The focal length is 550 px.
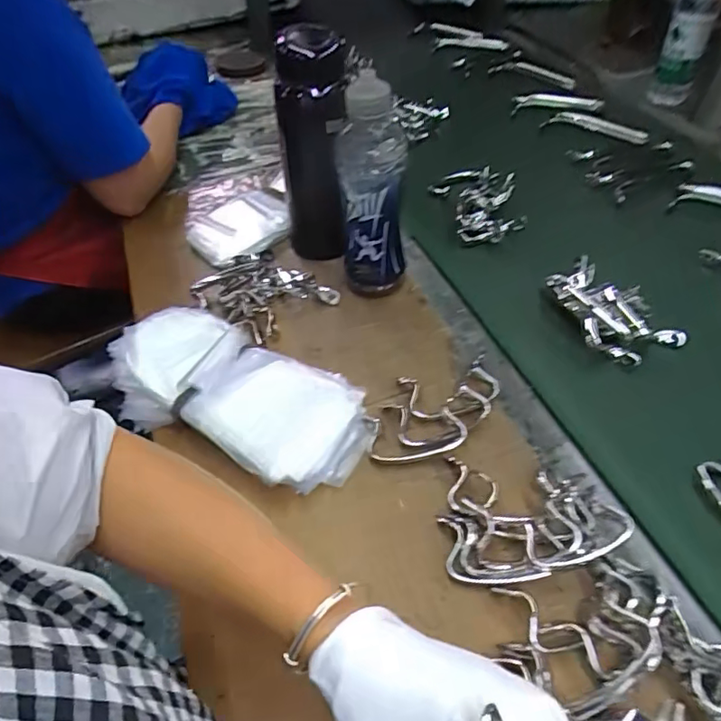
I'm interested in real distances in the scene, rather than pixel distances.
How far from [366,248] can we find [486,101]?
52.1cm

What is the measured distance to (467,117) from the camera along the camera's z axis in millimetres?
938

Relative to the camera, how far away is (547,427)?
497mm

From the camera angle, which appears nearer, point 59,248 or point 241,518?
point 241,518

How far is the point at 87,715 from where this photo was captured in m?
0.197

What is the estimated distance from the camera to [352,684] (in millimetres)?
263

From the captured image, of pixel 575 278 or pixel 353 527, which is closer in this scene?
pixel 353 527

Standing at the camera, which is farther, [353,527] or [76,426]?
[353,527]

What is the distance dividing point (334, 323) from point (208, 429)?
195 millimetres

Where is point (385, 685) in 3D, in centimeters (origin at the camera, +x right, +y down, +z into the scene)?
(1.2, 15.1, 25.6)

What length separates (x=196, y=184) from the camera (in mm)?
837

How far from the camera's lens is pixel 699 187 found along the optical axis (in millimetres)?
742

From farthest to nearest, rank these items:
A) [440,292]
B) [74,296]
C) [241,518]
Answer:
[74,296] → [440,292] → [241,518]

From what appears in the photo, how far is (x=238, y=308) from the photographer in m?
0.617

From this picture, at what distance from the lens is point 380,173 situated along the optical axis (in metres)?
0.525

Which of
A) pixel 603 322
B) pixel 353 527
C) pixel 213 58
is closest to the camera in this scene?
pixel 353 527

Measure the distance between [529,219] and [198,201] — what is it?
45.4cm

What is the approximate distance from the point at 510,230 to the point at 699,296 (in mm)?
223

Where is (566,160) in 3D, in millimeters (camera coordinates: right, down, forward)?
(304, -296, 815)

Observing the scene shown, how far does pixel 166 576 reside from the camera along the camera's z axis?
1.120 feet

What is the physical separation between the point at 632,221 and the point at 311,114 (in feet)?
1.396

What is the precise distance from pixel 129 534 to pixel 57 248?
58.6 cm

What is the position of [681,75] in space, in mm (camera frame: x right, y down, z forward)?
(548, -486, 940)
